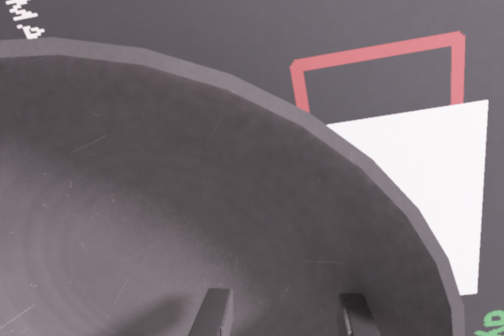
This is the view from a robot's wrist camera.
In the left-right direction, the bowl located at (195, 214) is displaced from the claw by 3.1 centimetres left.
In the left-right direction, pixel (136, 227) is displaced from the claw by 5.3 centimetres left.
